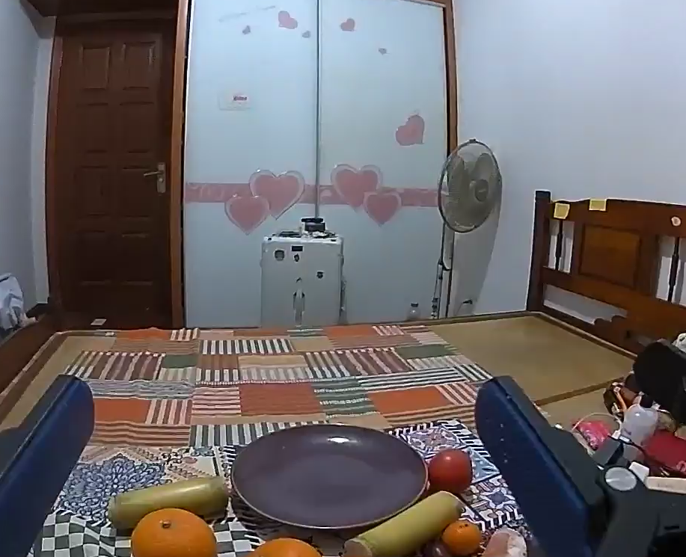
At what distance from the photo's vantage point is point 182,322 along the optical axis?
2280mm

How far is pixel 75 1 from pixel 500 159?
2.639 meters

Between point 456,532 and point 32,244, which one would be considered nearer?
point 456,532

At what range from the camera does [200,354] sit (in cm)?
127.6

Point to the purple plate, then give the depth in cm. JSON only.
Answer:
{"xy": [330, 473], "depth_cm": 45.2}

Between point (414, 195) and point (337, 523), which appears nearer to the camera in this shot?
point (337, 523)

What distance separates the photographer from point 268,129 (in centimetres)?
223.7

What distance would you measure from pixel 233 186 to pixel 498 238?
1360 mm

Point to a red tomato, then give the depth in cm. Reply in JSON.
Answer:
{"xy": [449, 471], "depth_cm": 41.8}

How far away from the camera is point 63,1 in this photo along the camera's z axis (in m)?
2.044

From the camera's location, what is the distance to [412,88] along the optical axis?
94.33 inches

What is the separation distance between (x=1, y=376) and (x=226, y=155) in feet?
5.313

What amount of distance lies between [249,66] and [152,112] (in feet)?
2.721

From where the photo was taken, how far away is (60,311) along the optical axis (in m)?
2.598

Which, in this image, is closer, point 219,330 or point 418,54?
point 219,330

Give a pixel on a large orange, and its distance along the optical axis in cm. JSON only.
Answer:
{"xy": [174, 546], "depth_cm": 27.4}

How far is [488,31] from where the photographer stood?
2.069 metres

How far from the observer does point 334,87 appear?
228.1cm

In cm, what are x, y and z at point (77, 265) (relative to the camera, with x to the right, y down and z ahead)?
(-168.9, -6.7, 259.5)

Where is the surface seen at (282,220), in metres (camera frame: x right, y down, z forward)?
(-0.310, -0.300, 2.340)
